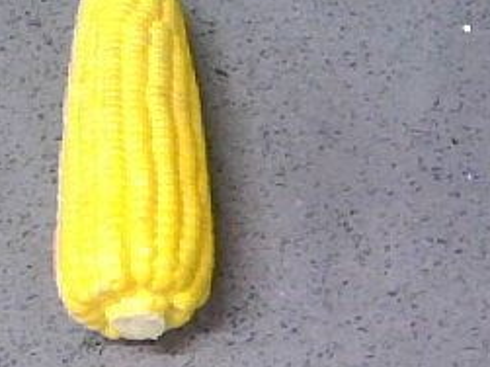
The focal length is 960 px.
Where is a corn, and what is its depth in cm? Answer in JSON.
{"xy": [133, 239], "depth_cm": 29.6}
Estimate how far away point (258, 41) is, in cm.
40.7
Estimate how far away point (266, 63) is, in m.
0.399
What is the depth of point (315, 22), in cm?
41.2
